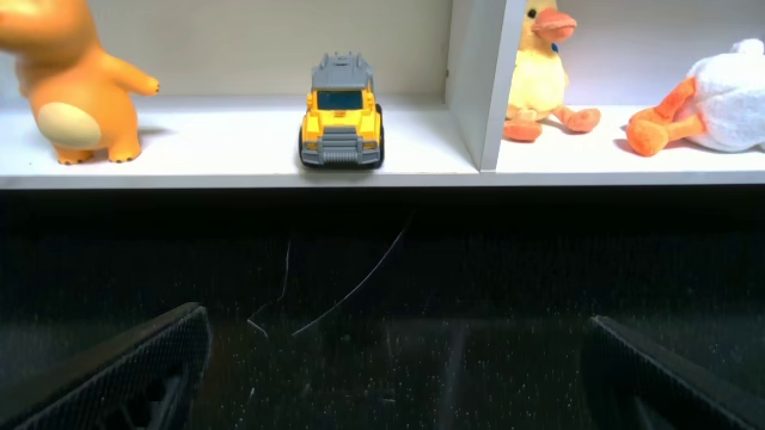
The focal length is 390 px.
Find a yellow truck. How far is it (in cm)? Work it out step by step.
Location: (341, 141)
Edges: (307, 110), (380, 110)
Apparent size = 380 - 307 = 73 px
True size ≈ 5.4 cm
Distance from the camera = focal length × true size / apparent size = 390 × 5.4 / 73 = 28.8 cm
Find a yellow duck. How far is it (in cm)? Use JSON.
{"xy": [540, 78], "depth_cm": 33.8}
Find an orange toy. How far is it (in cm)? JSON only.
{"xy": [78, 81], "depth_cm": 27.1}
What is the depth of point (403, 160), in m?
0.31
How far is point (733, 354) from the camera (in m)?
0.27
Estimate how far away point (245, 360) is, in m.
0.27
